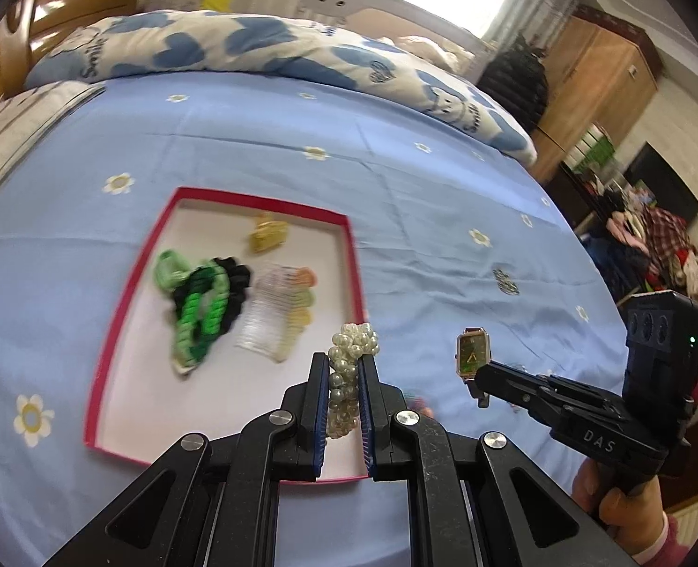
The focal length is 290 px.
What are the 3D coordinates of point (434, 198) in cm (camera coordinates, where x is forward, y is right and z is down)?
(51.4, 16.2, -16.1)

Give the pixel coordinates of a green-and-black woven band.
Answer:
(200, 309)

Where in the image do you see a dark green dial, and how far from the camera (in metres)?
(472, 356), 0.194 metres

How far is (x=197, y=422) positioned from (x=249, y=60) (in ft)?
2.76

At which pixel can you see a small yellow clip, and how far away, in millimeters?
(267, 234), 290 millimeters

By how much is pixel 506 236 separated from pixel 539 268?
10.5cm

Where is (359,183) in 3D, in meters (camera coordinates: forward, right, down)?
(0.446, 0.017, -0.161)

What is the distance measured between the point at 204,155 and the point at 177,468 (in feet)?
1.39

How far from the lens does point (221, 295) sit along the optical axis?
21.3 cm

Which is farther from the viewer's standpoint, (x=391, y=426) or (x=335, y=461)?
(x=335, y=461)

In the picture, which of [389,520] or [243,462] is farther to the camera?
[389,520]

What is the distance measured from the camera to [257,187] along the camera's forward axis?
35.8 cm

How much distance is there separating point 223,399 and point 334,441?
9.3 centimetres

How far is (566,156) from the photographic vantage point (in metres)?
1.55

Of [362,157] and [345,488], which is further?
[362,157]

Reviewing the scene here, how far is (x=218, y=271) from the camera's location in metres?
0.21

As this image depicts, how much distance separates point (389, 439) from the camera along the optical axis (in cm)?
7.4

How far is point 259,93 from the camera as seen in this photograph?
55.4cm

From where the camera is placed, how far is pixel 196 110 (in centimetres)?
43.0

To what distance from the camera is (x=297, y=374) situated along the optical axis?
23.1 centimetres
